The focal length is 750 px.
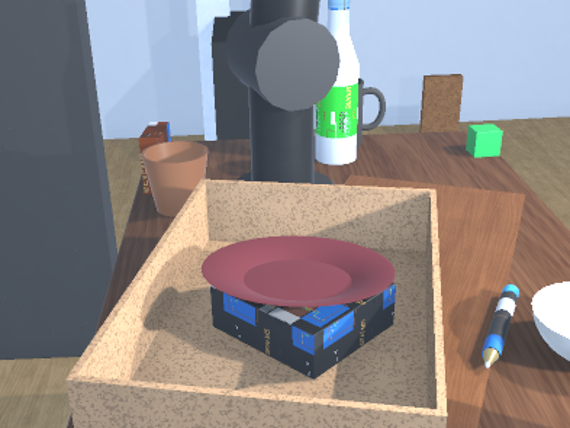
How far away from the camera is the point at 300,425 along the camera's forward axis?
1.641 feet

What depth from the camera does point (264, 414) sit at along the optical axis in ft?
1.64

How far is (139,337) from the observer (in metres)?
0.65

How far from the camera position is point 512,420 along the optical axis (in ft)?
1.94

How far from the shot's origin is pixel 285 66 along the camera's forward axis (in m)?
0.83

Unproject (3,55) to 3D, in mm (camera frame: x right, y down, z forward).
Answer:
(-672, -377, 1800)

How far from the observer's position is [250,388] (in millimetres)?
622

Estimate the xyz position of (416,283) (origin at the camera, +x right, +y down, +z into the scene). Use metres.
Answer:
(0.135, 0.072, 0.779)

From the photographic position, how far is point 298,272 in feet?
2.27

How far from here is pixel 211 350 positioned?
2.206 feet

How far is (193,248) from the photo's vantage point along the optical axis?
0.81 meters

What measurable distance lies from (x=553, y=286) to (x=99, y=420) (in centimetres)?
42.2

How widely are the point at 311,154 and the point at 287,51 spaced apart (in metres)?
0.14

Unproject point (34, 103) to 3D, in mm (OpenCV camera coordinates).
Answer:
(-618, -271, 1852)
